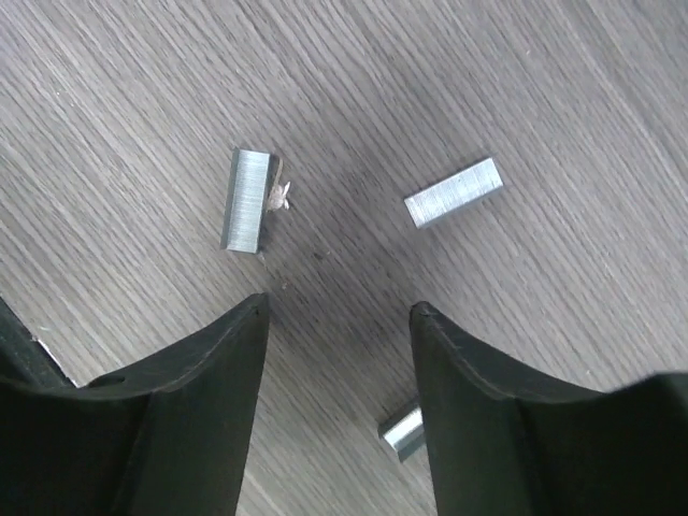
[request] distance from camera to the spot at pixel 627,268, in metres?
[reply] about 0.157 m
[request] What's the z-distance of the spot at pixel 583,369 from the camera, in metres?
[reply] about 0.160 m
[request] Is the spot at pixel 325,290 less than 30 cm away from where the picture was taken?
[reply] yep
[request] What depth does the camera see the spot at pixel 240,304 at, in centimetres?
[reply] about 13.7 cm
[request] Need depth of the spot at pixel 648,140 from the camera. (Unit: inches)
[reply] about 6.1 in
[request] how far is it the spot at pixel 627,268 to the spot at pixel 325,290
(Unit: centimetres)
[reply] about 11.4 cm
